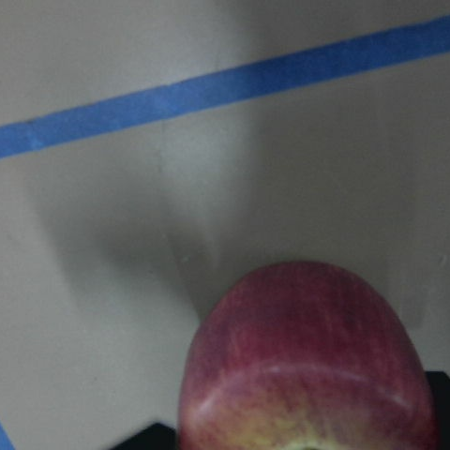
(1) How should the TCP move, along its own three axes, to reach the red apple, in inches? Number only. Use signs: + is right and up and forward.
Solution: [+0.0, +1.1, -1.8]
